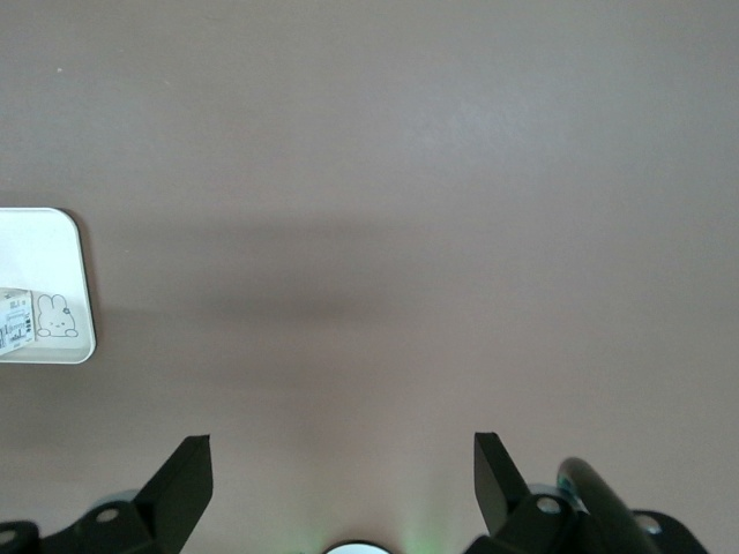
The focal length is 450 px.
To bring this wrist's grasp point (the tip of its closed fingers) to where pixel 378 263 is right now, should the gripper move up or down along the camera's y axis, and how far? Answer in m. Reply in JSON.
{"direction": "up", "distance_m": 0.079}

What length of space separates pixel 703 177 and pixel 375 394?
488mm

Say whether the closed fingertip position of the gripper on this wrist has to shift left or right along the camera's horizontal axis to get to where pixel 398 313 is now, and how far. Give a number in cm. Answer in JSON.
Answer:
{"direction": "right", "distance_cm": 4.6}

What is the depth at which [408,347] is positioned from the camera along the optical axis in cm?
60.2

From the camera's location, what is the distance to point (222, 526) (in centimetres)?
69.7

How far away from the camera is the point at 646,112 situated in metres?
0.510

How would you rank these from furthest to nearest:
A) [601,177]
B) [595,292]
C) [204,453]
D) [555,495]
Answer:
[595,292], [601,177], [204,453], [555,495]

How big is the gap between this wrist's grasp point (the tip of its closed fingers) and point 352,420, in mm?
492

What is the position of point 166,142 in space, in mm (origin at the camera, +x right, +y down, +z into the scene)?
(-257, -171, 556)

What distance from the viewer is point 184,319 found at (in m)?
0.614

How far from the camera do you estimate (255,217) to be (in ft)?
1.878

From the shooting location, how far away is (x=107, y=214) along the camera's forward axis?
0.584 m

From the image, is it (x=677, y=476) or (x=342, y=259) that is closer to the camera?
(x=342, y=259)

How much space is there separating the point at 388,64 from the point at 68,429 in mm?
696

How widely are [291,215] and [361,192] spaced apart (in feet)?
0.310

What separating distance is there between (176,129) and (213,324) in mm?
257

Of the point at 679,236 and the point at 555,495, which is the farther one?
the point at 679,236

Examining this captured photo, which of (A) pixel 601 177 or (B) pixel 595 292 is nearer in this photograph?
(A) pixel 601 177

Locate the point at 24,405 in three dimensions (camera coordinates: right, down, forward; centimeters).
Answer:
(-52.4, 19.1, 66.7)

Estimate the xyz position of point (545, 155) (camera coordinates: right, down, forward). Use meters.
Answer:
(0.206, -0.147, 0.529)

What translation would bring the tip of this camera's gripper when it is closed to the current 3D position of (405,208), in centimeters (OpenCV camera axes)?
(5.2, -14.7, 39.3)

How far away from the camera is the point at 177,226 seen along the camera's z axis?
1.910 feet

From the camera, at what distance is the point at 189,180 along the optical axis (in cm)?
56.6

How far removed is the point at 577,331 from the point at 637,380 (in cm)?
10.9

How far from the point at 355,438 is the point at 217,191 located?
38.9cm

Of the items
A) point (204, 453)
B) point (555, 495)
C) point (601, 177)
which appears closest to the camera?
point (555, 495)

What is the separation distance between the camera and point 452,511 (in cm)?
66.2
